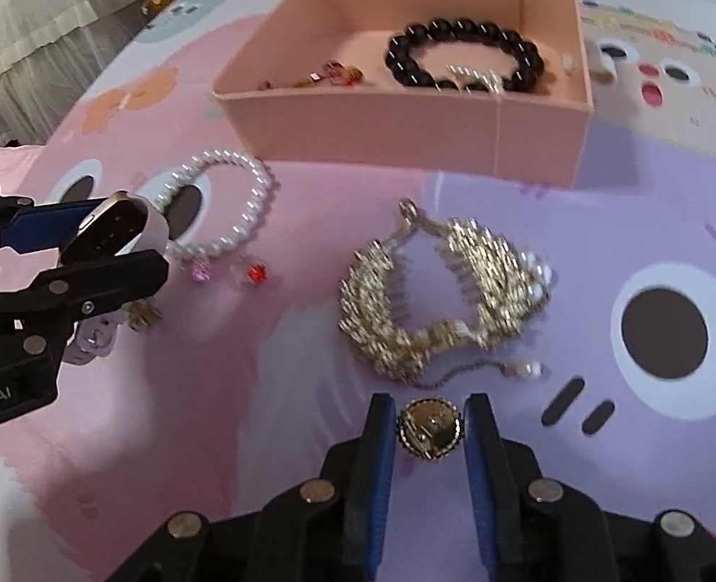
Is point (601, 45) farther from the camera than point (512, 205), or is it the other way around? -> Point (601, 45)
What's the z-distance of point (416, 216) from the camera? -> 18.4 cm
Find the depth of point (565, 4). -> 18.3 cm
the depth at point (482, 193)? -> 18.6 cm
